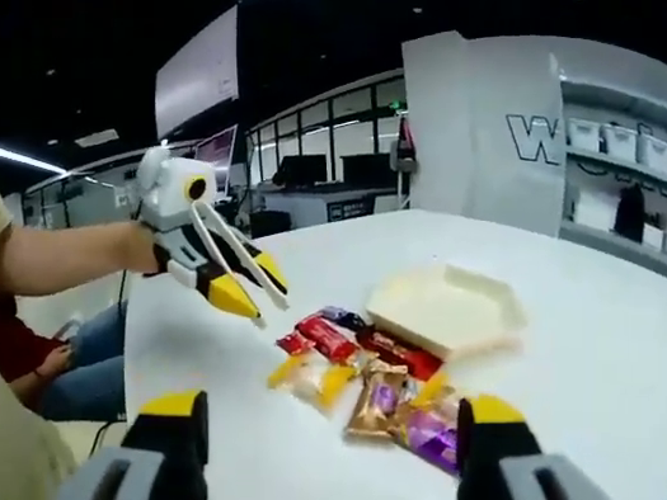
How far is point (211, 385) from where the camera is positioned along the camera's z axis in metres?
0.217

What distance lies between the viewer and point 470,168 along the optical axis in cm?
225.7

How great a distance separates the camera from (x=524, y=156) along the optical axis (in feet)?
6.216

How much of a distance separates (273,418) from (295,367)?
6.0 cm

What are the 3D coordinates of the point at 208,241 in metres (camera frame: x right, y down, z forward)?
(-0.116, -0.010, 0.231)

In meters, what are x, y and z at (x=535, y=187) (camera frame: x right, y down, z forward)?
(1.842, -0.635, 1.889)

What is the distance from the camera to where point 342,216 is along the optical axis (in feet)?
7.876

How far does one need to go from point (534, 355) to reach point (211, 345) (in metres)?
0.381

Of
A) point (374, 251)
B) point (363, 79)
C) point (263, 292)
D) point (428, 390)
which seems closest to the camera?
point (428, 390)

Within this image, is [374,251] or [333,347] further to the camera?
[374,251]

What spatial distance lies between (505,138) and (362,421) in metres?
2.680

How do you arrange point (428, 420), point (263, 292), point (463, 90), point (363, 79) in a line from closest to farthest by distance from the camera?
point (428, 420) → point (263, 292) → point (463, 90) → point (363, 79)

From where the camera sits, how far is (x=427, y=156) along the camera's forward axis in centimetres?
250.9

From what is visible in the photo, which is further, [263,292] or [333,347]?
[263,292]

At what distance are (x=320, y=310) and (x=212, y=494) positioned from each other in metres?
0.259

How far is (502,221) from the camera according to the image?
2174 millimetres

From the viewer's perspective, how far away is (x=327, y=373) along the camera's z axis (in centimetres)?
21.4

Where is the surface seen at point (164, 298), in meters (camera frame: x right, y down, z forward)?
(-0.308, 0.082, 0.410)

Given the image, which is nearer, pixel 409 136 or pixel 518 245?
pixel 518 245

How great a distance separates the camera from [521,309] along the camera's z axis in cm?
26.0

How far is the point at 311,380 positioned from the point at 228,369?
0.098 m

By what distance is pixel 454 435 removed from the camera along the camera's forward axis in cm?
13.8

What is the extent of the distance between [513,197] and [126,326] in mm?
2733
